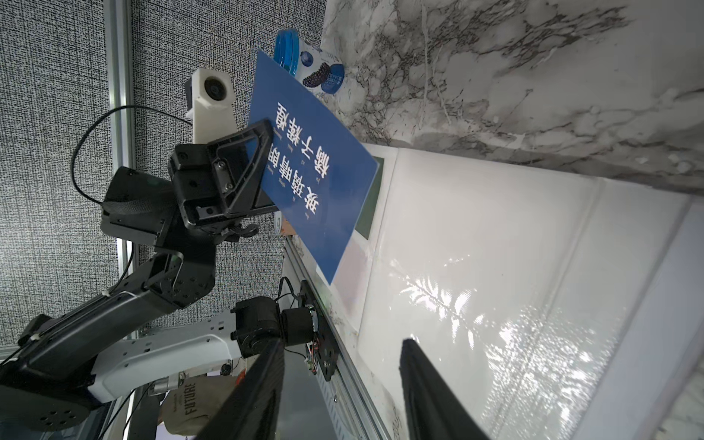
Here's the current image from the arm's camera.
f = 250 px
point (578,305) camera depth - 0.15 meters
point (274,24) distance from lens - 0.57 meters
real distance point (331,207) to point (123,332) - 0.34 meters
